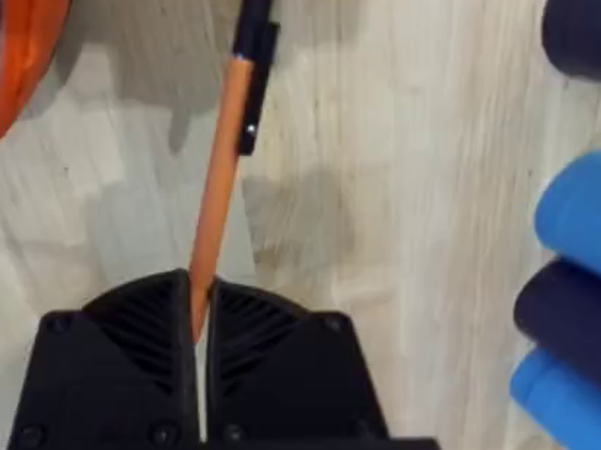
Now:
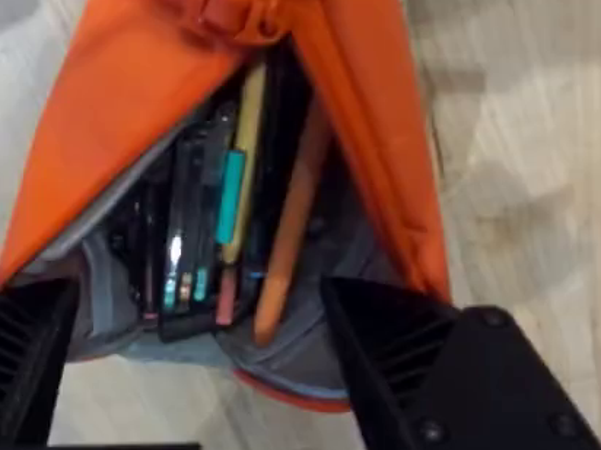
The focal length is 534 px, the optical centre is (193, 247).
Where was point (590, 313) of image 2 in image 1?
[313, 94]
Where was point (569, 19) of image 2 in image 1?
out of view
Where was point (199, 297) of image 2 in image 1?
out of view
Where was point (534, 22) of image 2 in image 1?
out of view
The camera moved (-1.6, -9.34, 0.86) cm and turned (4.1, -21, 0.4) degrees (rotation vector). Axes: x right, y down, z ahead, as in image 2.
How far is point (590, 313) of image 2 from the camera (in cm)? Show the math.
In image 1: (313, 94)
Lens distortion: small
With the camera's turn undone = (313, 94) rotated by (-4.1, 21, -0.4) degrees = (542, 111)
Shift in y = 111 - 313 = -202 px
Pixels from centre = 111 - 247 = -136 px
Depth = (focal length · move down - pixels from centre · move ahead) / shift = (534 · (-9.34) - (-136) · 0.86) / (-202) = (-4987.56 - (-116.96)) / (-202) = -4870.6 / (-202) = 24.1 cm
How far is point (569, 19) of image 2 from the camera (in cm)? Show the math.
In image 1: out of view, so can't triangulate
Depth by eye ≈ 19.6 cm
